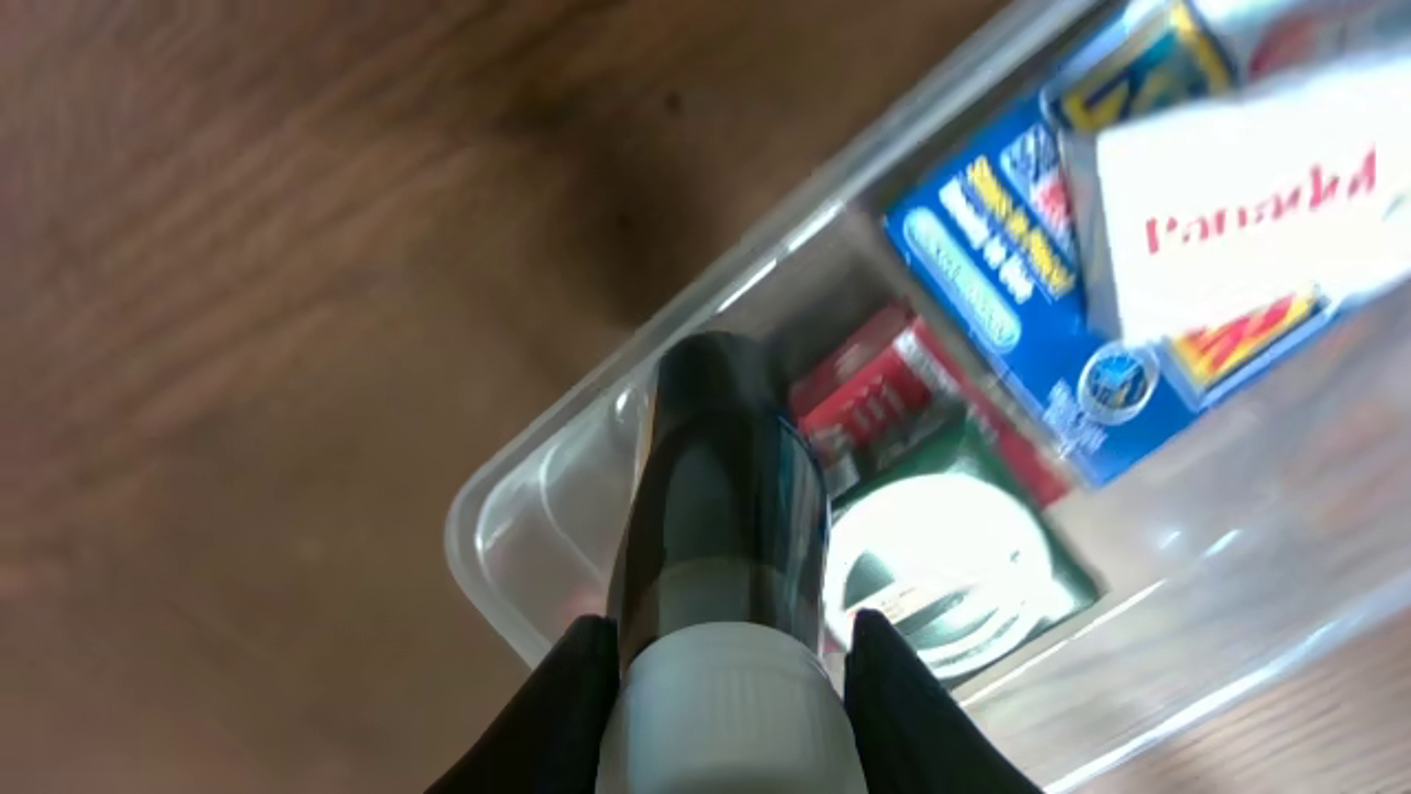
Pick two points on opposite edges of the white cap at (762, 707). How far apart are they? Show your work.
Actual size ≈ 2.4 cm
Edges: (616, 707), (841, 707)
Size in the image = 841 - 616 = 225 px
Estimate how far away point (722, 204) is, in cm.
22.1
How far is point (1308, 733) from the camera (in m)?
0.249
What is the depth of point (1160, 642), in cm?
24.5
